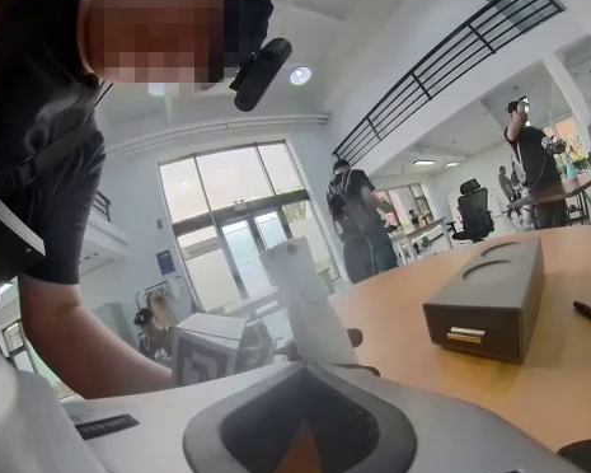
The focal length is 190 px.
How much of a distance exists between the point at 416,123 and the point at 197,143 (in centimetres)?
663.5

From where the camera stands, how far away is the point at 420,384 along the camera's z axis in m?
0.18

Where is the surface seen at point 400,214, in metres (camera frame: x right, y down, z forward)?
(5.142, -1.198, 8.662)

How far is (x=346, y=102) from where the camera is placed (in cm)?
631.4

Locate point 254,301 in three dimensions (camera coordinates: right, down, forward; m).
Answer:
(-0.432, 0.677, 1.901)

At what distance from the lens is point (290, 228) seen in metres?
6.61

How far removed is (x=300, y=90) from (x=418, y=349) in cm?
876.4

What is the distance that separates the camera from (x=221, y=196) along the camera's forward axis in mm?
6014

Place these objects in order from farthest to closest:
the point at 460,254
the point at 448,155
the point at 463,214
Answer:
the point at 448,155, the point at 463,214, the point at 460,254

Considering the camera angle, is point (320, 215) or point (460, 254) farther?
point (320, 215)

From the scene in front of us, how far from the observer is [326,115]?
24.004ft

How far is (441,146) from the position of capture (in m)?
5.81

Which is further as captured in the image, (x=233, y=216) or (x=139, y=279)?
(x=233, y=216)

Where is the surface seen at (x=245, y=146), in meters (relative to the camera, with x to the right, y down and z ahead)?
(-1.827, -3.327, 6.804)

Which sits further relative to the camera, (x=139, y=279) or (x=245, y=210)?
(x=245, y=210)

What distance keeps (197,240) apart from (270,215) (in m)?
2.44

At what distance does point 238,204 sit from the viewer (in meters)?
6.15

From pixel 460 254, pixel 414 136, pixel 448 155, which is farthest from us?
pixel 448 155

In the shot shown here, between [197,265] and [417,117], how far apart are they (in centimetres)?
737.9

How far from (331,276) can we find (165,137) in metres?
7.04

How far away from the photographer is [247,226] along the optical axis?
19.910 feet

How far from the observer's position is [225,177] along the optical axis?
245.33 inches

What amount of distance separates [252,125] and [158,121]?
122.55 inches
